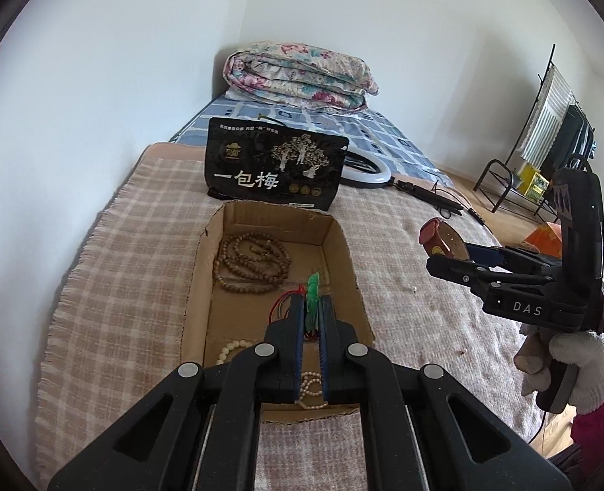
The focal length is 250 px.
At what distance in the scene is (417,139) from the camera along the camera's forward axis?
1.70 metres

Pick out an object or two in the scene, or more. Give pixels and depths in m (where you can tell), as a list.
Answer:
- cardboard box [350, 267]: 0.292 m
- green pendant [313, 288]

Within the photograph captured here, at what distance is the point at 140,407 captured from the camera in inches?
1.91

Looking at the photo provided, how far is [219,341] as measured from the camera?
24.7cm

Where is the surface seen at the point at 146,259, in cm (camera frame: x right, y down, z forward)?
(-22.0, 2.2, 29.7)

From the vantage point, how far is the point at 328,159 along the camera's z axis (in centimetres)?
40.1

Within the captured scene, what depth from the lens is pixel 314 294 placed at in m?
0.13

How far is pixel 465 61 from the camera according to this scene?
116.0cm

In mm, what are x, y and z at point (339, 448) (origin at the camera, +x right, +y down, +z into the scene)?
(37, 215, 190)

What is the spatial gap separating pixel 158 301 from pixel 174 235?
0.381 ft

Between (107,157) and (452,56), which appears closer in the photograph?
(107,157)

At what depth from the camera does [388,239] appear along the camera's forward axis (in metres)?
0.44

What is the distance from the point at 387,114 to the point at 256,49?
112.6cm

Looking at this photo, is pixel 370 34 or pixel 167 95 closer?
pixel 167 95

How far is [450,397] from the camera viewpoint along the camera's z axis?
0.172ft

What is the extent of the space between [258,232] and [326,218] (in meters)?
0.10

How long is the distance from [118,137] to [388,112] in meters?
1.74

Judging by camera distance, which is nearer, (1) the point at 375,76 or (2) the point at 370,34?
(2) the point at 370,34
